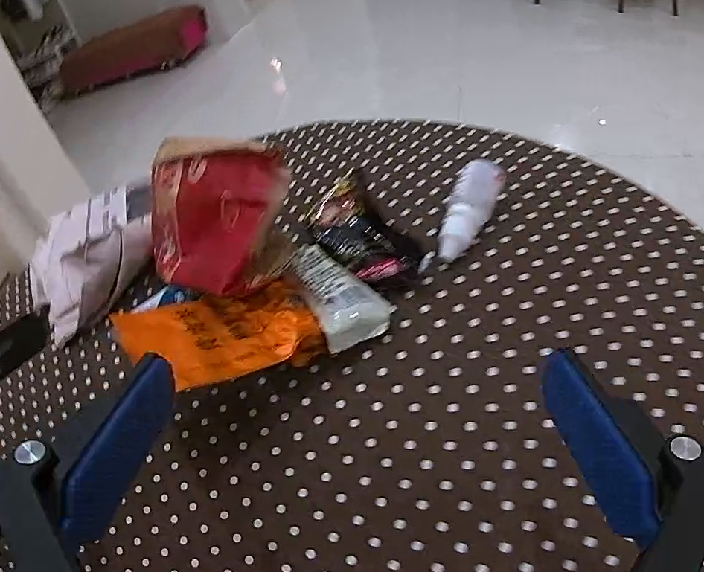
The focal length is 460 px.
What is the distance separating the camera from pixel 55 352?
0.798ft

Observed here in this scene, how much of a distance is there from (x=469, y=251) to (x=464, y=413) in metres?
0.082

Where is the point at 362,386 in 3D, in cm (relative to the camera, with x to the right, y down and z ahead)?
(0.4, 4.1, 18.5)

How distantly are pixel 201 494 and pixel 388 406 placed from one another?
85mm

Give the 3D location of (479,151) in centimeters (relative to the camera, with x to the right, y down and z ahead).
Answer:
(7.6, -7.9, 25.7)

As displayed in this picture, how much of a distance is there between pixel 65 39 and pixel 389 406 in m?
3.782

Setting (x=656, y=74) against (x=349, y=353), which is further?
(x=656, y=74)

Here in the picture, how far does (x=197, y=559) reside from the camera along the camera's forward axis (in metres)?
0.149

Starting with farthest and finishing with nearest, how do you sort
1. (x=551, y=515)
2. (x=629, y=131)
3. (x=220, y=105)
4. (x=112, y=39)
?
(x=112, y=39), (x=220, y=105), (x=629, y=131), (x=551, y=515)

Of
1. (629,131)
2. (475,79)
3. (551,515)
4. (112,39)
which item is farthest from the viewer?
(112,39)

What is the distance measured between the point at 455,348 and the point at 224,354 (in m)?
0.092

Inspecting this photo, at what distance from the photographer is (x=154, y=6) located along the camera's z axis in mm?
2526

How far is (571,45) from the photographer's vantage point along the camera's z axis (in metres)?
1.690

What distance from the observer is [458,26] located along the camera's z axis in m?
2.009

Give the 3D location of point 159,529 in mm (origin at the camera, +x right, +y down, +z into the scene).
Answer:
(-78, 103, 159)

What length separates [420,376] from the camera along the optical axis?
0.593 feet

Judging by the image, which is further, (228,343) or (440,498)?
(228,343)

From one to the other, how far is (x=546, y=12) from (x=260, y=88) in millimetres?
1570

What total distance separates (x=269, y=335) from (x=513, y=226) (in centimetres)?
12.8

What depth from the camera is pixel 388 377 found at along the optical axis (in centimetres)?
18.4

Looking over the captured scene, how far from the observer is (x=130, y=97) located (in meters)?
2.423

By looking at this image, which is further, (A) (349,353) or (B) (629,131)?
(B) (629,131)

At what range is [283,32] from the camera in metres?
2.500
